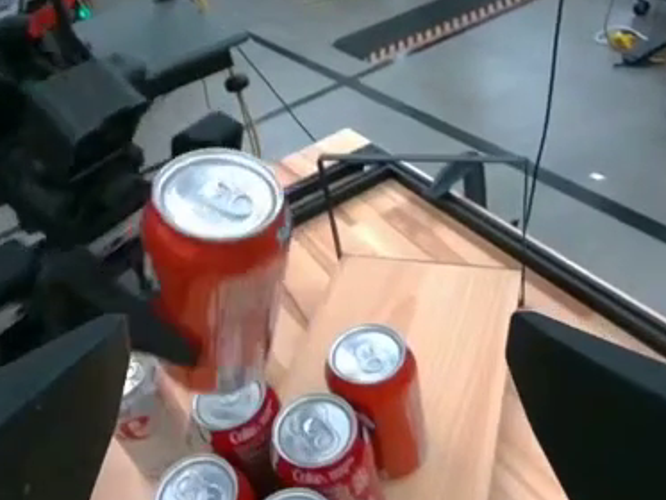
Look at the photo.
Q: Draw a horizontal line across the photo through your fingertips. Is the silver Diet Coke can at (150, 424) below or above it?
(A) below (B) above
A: (A)
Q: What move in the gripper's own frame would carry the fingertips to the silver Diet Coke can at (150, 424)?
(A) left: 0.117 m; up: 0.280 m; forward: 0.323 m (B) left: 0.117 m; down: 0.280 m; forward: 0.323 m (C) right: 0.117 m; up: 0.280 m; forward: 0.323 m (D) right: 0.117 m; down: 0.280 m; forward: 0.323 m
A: (B)
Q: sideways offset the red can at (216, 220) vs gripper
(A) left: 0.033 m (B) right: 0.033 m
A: (A)
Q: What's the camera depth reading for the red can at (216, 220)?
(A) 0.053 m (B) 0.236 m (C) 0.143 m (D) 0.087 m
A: (B)
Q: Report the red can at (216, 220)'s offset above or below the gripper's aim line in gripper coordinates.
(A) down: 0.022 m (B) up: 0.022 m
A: (A)
